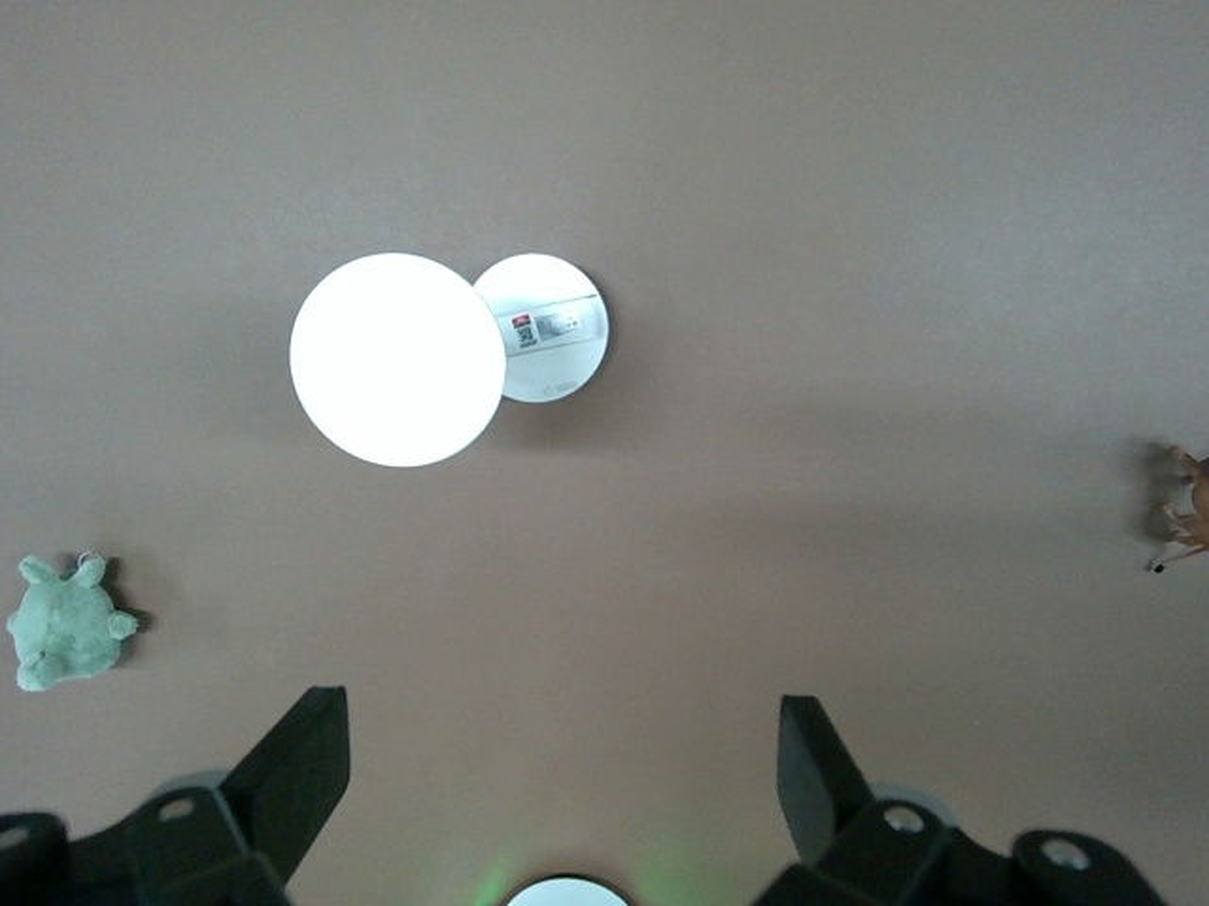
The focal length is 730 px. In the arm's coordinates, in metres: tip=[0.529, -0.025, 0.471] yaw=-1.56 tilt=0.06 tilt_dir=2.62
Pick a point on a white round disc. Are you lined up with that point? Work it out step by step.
White round disc: at (397, 350)
Where the gripper would land: (615, 455)
Gap right in the picture ~ -0.113 m
Gap up in the picture ~ 0.091 m
Picture right, in the arm's axes = (cos(yaw), sin(yaw)) = (cos(-1.56), sin(-1.56)) = (0.011, -1.000)
Picture up, in the arm's axes = (-sin(yaw), cos(yaw)) = (1.000, 0.011)
Move = gap right * picture right + gap up * picture up = -0.113 * (0.011, -1.000) + 0.091 * (1.000, 0.011) = (0.090, 0.114) m
New position = tip + move = (0.529, -0.025) + (0.090, 0.114) = (0.619, 0.089) m
Distance to move = sqrt(0.090**2 + 0.114**2) = 0.145 m
Lined up (within 0.02 m)? 0.145 >= 0.02, so no
